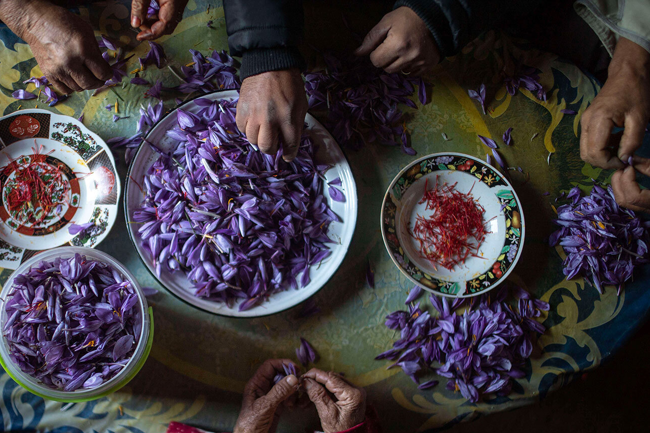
What does the large white plate @ (335, 228) measure across? Answer in meters. No need to be exact. Tell me briefly.

My estimate is 0.33 metres.

Is the breadth of the white plate with purple flowers @ (237, 212) smaller than 0.23 metres? Reply YES or NO.

NO

